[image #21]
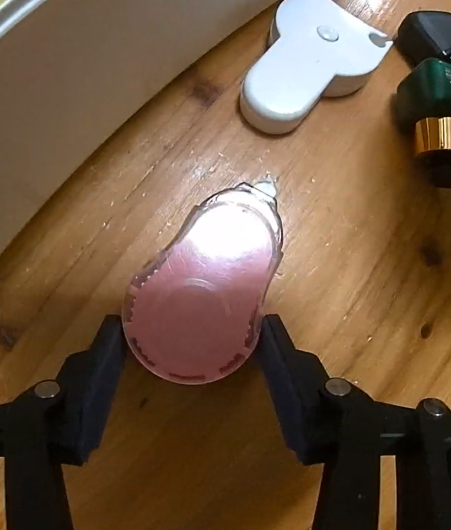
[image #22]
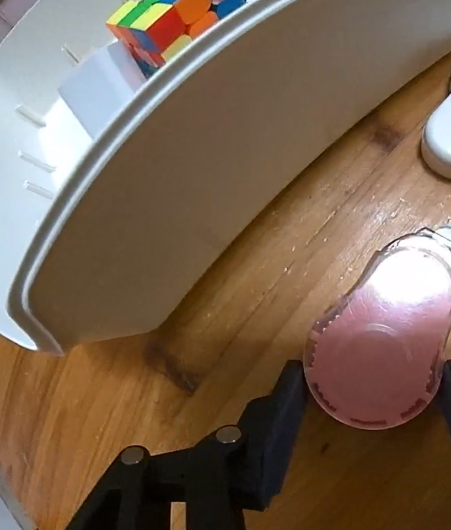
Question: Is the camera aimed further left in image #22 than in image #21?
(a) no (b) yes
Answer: b

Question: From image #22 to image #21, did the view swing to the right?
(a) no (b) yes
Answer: b

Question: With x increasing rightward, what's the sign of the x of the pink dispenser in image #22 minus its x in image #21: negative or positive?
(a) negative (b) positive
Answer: b

